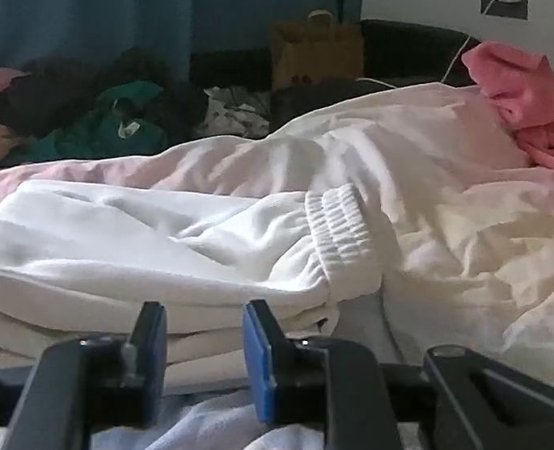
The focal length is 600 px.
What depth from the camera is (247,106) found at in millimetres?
1587

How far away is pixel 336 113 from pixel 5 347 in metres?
0.62

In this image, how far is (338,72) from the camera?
1.58 metres

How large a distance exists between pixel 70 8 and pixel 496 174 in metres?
1.28

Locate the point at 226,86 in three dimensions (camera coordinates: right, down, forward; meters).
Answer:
(-0.146, -0.407, 1.734)

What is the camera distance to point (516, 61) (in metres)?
0.84

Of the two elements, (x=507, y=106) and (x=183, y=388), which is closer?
(x=183, y=388)

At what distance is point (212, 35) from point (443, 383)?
5.832 ft

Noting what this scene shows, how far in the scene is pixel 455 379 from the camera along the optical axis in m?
0.09

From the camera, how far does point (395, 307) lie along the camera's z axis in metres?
0.50

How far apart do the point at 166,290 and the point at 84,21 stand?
1445 mm

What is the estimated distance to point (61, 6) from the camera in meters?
1.53

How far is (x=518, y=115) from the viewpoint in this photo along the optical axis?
0.81 metres

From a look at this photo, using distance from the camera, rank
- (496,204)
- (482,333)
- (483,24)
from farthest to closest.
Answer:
(483,24), (496,204), (482,333)

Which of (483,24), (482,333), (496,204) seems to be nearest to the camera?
(482,333)

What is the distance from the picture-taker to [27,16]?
4.977 feet

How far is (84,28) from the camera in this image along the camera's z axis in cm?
159.5

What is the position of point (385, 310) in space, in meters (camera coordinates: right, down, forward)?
(0.092, 0.072, 0.500)

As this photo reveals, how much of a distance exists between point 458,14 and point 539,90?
0.85 meters

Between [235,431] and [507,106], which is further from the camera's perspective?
[507,106]

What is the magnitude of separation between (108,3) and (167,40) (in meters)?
0.20

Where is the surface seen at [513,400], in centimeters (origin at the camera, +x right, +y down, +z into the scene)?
(3.6, 2.6, 8.3)
